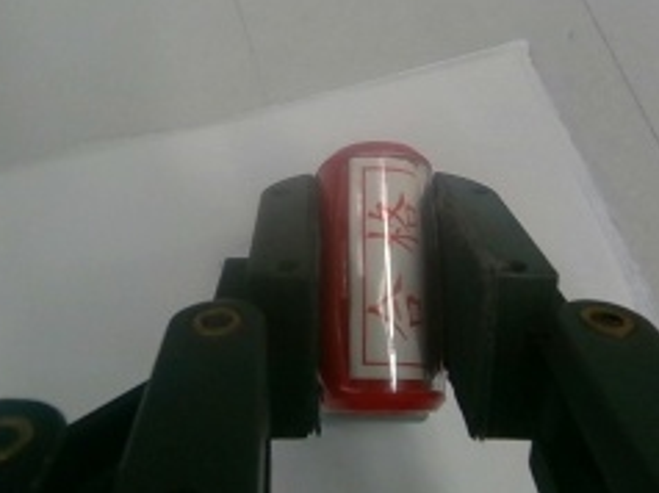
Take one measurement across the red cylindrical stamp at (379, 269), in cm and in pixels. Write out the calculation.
Real span ~ 4.0 cm
Opposite edges: (378, 142), (382, 413)
Apparent span = sqrt((382 - 378)**2 + (413 - 142)**2) = 271 px
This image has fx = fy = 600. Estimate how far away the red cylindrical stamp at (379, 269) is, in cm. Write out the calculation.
Distance from the camera = focal length * real span / apparent span = 600 * 4.0 / 271 = 8.9 cm
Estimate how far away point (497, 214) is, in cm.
8.8
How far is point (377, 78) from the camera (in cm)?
15.5
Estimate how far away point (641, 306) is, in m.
0.135
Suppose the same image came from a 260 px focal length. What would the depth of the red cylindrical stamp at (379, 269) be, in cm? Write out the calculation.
Distance from the camera = focal length * real span / apparent span = 260 * 4.0 / 271 = 3.8 cm
